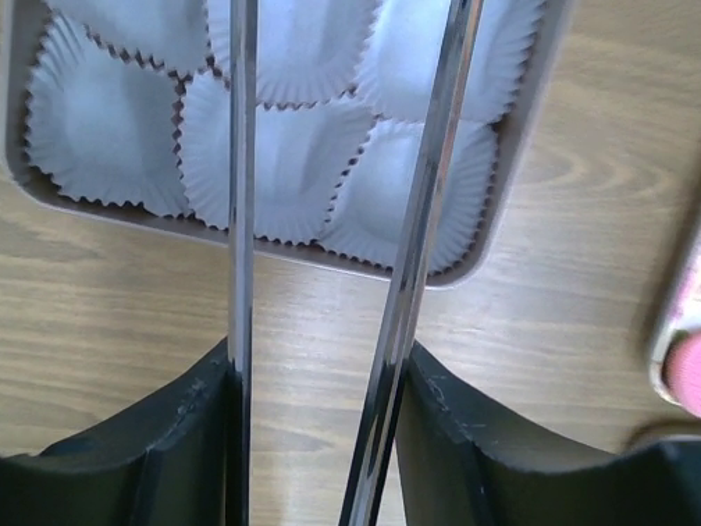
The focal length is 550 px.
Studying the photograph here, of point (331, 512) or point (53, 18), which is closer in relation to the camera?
point (53, 18)

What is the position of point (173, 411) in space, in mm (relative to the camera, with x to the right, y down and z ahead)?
(-30, 25, 89)

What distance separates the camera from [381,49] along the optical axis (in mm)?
237

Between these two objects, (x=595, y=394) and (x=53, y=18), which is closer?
(x=53, y=18)

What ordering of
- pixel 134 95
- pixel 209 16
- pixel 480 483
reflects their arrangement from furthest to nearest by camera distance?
pixel 134 95 > pixel 209 16 > pixel 480 483

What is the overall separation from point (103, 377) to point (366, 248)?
0.503 ft

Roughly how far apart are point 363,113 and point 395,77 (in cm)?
3.1

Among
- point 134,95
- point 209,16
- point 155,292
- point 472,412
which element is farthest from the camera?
point 155,292

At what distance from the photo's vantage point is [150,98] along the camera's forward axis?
0.229m

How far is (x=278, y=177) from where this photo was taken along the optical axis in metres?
0.248

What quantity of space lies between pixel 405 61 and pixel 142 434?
8.06 inches

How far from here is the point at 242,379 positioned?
128 millimetres

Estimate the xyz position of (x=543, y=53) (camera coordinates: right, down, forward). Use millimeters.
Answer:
(71, -77, 205)

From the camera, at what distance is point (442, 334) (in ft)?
0.932

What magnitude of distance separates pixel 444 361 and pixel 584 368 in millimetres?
78

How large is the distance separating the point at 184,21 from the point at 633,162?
21.3cm

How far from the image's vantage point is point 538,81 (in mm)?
202

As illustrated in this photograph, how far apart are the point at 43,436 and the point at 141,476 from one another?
10.55 inches

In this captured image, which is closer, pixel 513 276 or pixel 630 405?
pixel 513 276

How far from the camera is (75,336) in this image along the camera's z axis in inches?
10.45

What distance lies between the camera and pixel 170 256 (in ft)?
0.849

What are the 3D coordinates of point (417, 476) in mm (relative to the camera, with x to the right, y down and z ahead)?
(13, 42, 107)

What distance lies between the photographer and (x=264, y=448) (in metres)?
0.294
